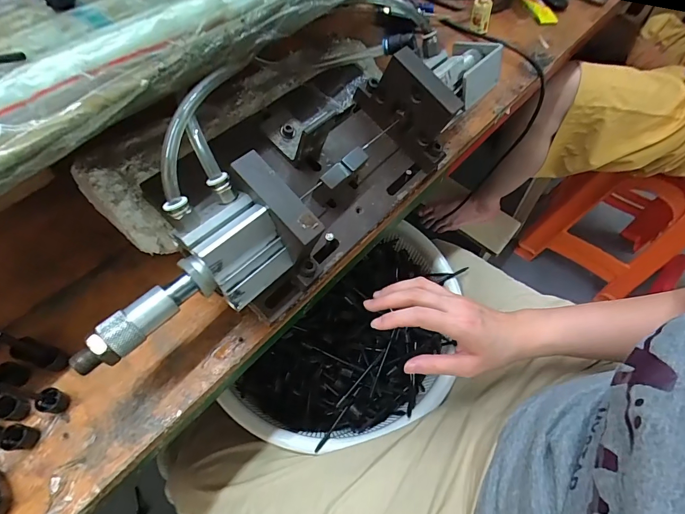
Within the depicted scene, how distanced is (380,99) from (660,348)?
0.932 feet

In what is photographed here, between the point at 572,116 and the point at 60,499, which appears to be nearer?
the point at 60,499

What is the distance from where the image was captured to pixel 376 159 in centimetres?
35.0

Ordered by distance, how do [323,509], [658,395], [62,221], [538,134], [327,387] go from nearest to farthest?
[658,395] < [62,221] < [323,509] < [327,387] < [538,134]

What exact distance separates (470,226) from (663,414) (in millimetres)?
937

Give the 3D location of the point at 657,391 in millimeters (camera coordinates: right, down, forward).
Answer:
(171, 73, 202)

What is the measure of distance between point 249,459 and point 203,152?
333mm

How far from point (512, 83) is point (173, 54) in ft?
1.48

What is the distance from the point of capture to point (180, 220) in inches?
8.70

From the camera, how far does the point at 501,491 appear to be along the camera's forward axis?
0.30 m

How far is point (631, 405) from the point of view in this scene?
207mm

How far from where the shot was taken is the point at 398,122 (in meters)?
0.34

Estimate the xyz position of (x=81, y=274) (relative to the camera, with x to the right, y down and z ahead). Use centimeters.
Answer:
(-21.6, 1.5, 30.9)

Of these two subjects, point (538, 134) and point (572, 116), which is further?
point (538, 134)

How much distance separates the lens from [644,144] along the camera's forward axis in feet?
2.25

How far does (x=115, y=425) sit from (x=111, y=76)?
0.22 metres

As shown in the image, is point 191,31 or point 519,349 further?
point 519,349

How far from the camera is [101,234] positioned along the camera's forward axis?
0.32 m

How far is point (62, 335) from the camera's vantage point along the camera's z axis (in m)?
0.28

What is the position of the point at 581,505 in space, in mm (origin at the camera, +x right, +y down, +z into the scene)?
(147, 152, 228)

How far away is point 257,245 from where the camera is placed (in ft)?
0.81

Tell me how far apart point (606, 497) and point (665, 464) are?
0.04m

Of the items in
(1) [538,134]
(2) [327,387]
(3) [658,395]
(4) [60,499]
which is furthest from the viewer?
(1) [538,134]
